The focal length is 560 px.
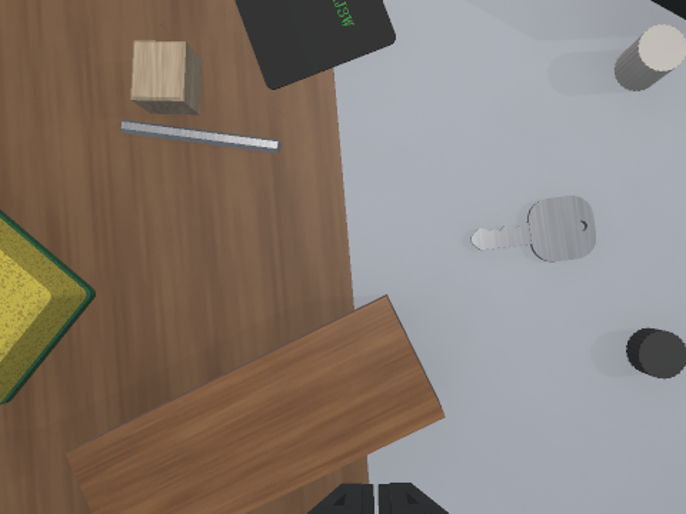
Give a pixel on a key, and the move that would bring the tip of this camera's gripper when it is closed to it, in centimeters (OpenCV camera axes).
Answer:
(548, 230), offset (7.0, -6.0, 8.7)

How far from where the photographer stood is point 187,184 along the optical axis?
22.3cm

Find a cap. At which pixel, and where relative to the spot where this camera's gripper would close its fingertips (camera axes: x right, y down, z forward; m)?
(656, 353), offset (0.104, -0.016, 0.075)

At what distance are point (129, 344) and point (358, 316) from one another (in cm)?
9.6

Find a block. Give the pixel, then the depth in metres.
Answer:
(266,423), 0.190 metres

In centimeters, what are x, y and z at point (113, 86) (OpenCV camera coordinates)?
(-9.1, -6.8, 22.7)

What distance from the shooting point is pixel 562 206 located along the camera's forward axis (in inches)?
8.15

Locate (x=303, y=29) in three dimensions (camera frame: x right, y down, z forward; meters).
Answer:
(-0.015, -0.089, 0.220)

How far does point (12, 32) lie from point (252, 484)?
0.657 ft

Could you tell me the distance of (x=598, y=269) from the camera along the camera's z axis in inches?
8.20

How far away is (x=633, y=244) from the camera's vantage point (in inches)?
8.16

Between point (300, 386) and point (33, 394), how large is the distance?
0.372ft

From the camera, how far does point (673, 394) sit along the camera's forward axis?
0.204 meters

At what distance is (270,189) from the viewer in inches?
8.66

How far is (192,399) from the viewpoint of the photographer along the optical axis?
0.633 feet

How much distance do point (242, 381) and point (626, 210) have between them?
154 millimetres

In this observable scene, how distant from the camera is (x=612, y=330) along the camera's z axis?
0.679 ft
